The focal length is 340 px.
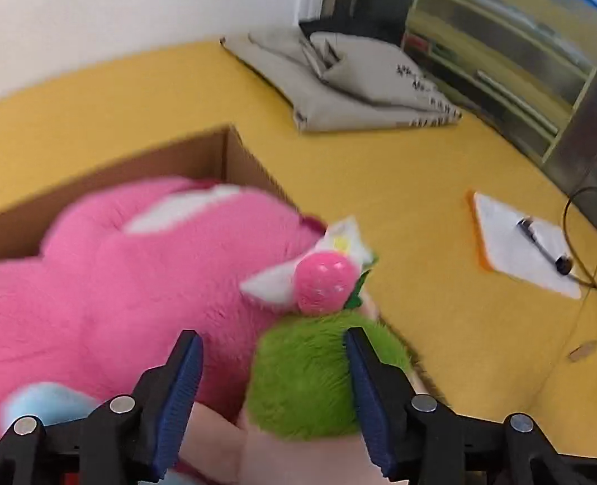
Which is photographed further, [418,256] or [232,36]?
[232,36]

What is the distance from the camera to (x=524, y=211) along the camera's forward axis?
419 mm

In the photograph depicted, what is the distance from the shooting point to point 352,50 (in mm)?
505

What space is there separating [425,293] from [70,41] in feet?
2.178

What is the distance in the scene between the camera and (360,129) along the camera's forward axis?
1.460ft

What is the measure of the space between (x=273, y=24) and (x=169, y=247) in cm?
73.0

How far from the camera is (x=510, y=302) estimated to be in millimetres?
309

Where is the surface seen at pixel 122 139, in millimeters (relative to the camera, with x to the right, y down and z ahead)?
(-211, -125, 365)

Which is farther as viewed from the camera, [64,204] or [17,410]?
[64,204]

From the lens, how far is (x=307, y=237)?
0.472 feet

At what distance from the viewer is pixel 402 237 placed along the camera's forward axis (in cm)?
33.5

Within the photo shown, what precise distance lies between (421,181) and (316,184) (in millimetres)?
139

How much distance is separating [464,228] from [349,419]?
32.6cm

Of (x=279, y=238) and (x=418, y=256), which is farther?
(x=418, y=256)

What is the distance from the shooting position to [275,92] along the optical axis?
1.583 feet

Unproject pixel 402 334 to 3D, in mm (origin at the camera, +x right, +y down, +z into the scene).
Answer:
(86, 74, 267)

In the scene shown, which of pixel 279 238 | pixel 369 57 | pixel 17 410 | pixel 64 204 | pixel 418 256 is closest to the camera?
pixel 17 410

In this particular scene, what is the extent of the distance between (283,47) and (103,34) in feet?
1.082

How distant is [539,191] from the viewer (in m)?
0.470

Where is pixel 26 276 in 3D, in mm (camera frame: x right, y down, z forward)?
(-138, 17, 135)

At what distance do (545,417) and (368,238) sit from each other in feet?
0.839

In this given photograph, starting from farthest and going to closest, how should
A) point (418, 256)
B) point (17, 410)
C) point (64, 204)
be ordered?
point (418, 256) → point (64, 204) → point (17, 410)

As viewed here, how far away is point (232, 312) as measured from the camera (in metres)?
0.125
